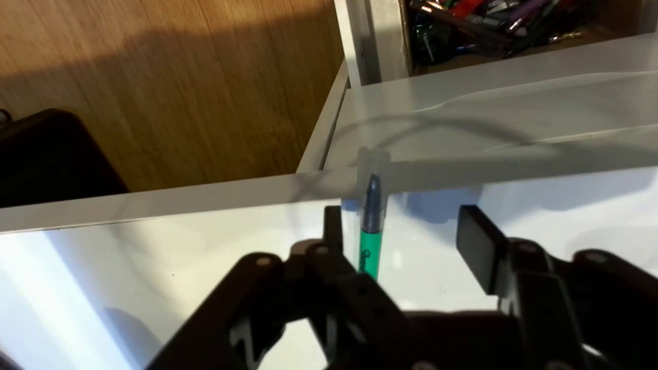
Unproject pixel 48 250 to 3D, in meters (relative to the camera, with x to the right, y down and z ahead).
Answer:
(-0.180, 0.040, 0.239)

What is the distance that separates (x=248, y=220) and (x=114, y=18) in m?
0.915

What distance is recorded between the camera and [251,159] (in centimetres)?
103.8

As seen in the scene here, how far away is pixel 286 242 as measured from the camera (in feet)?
0.676

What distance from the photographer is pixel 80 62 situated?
3.103 feet

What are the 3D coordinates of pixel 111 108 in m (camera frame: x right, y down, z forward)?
(-0.587, -0.210, 1.004)

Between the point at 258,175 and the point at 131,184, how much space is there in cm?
40.3

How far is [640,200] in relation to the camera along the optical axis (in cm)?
16.8

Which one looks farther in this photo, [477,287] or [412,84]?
[412,84]

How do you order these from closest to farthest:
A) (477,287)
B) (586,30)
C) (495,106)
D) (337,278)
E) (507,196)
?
(337,278), (507,196), (477,287), (495,106), (586,30)

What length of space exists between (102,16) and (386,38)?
0.739 m

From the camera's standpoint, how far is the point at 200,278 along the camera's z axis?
232mm

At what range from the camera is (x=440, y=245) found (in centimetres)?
19.7

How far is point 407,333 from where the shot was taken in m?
0.078

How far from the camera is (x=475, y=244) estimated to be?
0.479 ft

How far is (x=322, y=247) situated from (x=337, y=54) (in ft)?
2.619

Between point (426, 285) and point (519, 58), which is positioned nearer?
point (426, 285)
